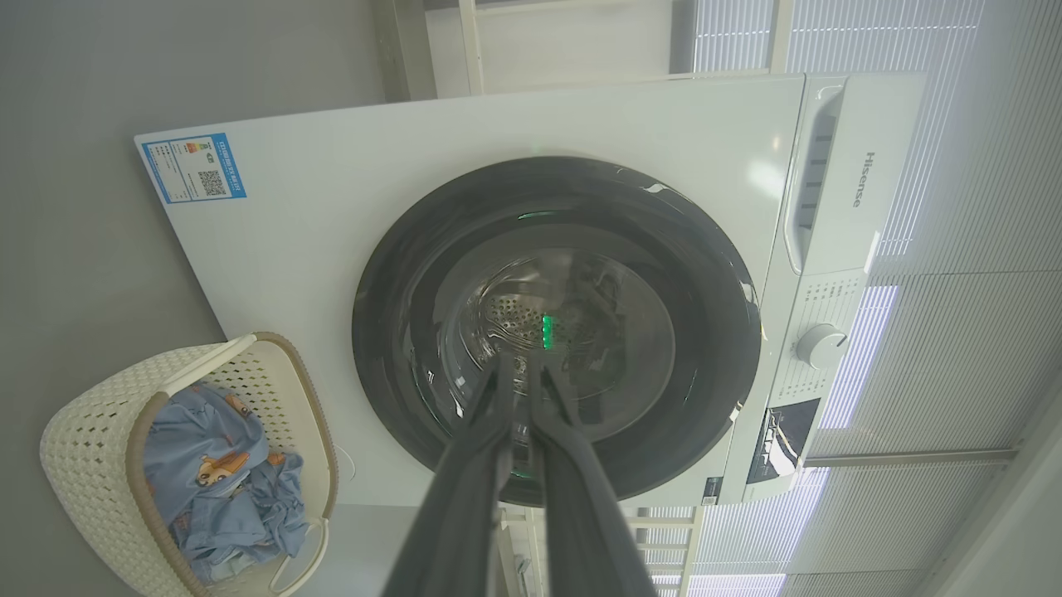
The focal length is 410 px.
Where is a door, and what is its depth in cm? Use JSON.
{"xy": [398, 331], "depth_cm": 46.6}
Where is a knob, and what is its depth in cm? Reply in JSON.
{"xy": [820, 344], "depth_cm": 45.4}
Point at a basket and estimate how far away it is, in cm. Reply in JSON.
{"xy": [84, 439], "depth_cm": 31.9}
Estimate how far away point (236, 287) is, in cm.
47.9
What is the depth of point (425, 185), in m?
0.407
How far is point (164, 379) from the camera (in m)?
0.356
